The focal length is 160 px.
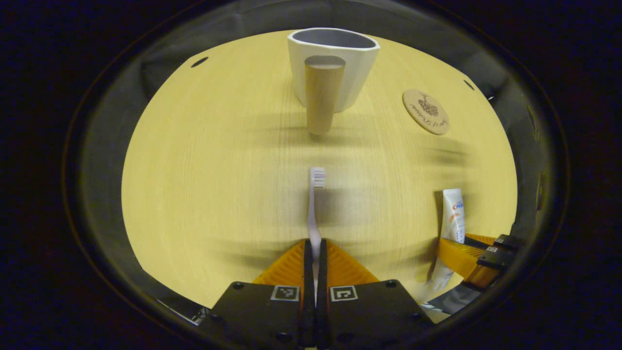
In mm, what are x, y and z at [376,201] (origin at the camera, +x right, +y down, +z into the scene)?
(71, 29, 158)

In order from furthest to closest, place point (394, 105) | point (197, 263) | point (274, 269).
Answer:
point (394, 105) > point (197, 263) > point (274, 269)

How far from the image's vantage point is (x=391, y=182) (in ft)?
0.53

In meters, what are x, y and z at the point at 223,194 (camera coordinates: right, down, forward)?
(-0.101, 0.022, 0.158)

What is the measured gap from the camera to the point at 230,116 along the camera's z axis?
18.1 centimetres

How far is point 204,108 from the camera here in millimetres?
188

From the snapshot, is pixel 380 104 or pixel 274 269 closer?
pixel 274 269

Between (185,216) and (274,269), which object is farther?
(185,216)

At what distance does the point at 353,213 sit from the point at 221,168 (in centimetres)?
16.2

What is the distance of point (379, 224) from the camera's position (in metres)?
0.15

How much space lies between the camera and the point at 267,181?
0.16 metres

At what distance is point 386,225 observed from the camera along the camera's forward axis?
15.1 centimetres

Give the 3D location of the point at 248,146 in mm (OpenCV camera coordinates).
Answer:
(-75, -43, 171)

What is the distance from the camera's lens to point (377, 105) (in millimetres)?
185

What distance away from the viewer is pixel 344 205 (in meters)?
0.16

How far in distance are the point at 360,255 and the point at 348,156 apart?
12.7cm

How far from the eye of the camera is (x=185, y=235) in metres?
0.14

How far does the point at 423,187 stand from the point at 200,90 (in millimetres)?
424

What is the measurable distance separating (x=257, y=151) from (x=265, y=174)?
0.03 metres

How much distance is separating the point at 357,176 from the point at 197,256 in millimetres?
237

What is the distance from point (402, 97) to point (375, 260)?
0.27m

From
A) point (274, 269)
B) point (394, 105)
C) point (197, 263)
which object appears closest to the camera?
point (274, 269)
